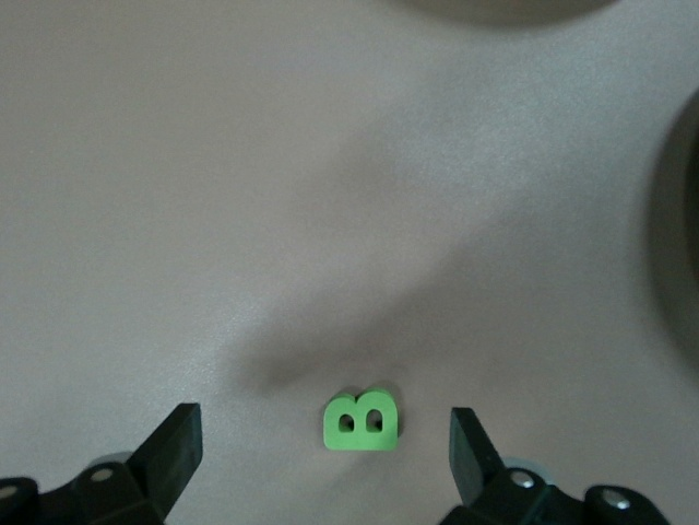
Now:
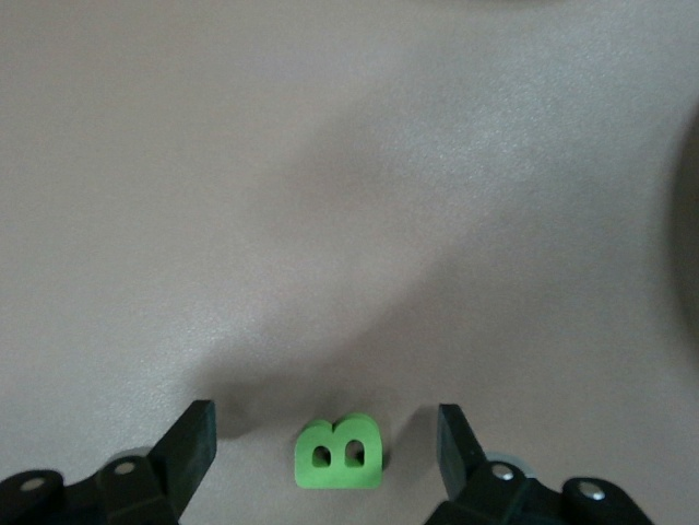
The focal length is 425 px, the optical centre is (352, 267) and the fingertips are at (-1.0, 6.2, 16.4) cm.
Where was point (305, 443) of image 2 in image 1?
[332, 412]
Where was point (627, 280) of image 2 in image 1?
[610, 275]
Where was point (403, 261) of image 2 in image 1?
[415, 258]
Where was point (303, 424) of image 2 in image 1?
[330, 396]
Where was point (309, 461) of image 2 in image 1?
[336, 426]
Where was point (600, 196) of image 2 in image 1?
[585, 202]
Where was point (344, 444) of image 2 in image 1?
[365, 413]
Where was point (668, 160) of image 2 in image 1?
[646, 170]
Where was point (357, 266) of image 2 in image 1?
[376, 262]
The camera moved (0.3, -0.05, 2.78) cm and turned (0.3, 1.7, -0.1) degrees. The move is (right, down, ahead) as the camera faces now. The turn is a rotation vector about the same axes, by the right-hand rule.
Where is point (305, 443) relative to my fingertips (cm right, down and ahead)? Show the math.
In image 1: (332, 412)
Lens distortion: small
With the camera's turn undone = (332, 412) rotated by (-0.3, -1.7, 0.1) degrees = (319, 415)
Shift in y = 415 − 443 = -28 px
Pixels from centre = 415 − 267 = 148 px
Depth = (focal length × move down − pixels from centre × move ahead) ÷ shift = (425 × (-0.05) − 148 × 2.78) ÷ (-28) = (-21.25 − 411.44) ÷ (-28) = -432.69 ÷ (-28) = 15.5 cm
Right of the camera = (x − centre x) × depth ÷ focal length = (305 − 352) × 15.5 ÷ 425 = -1.7 cm
Down from the camera = (y − centre y) × depth ÷ focal length = (443 − 267) × 15.5 ÷ 425 = 6.4 cm
Offset = (right, down, depth) − fingertips = (-1.7, 6.4, 15.5) − (-1.0, 6.2, 16.4) = (-0.7, 0.2, -0.9) cm
If I closed now, would that point be between the fingertips? yes
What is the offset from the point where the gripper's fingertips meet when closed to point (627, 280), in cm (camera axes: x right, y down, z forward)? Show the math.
In image 1: (610, 275)
Lens distortion: small
With the camera's turn undone = (610, 275) rotated by (-0.3, -1.7, 0.1) degrees = (593, 278)
Shift in x = 593 − 627 = -34 px
Pixels from centre = 593 − 352 = 241 px
Depth = (focal length × move right − pixels from centre × move ahead) ÷ shift = (425 × 0.3 − 241 × 2.78) ÷ (-34) = (127.5 − 669.98) ÷ (-34) = -542.48 ÷ (-34) = 16.0 cm
Right of the camera = (x − centre x) × depth ÷ focal length = (627 − 352) × 16.0 ÷ 425 = 10.4 cm
Down from the camera = (y − centre y) × depth ÷ focal length = (280 − 267) × 16.0 ÷ 425 = 0.5 cm
Offset = (right, down, depth) − fingertips = (10.4, 0.5, 16.0) − (-1.0, 6.2, 16.4) = (11.4, -5.7, -0.4) cm
If I closed now, would that point be between the fingertips? no
